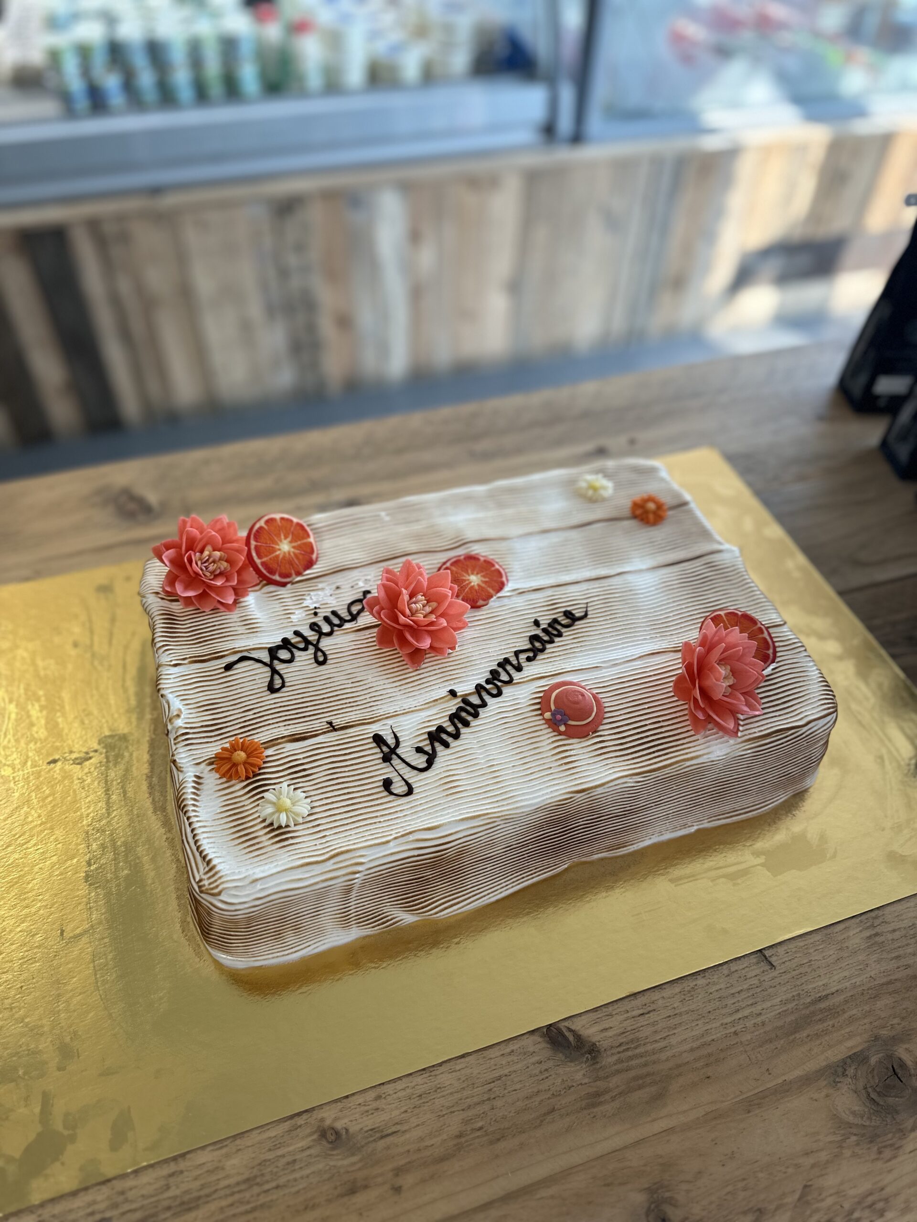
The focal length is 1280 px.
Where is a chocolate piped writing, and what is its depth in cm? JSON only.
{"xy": [468, 704], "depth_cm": 71.4}
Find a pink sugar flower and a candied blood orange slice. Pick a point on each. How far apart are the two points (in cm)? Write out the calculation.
Pink sugar flower: at (417, 612), depth ≈ 73.3 cm
Candied blood orange slice: at (749, 629), depth ≈ 75.3 cm
Gap across the image ≈ 19.4 cm
Depth gap = 75.3 - 73.3 = 2.0 cm
Straight-line distance = sqrt(gap across the image^2 + depth gap^2) = sqrt(19.4^2 + 2.0^2) = 19.5 cm
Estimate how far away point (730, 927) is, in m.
0.70
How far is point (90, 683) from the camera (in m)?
0.78
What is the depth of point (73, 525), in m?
0.90
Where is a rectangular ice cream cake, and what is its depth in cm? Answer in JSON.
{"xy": [463, 700], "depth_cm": 71.6}
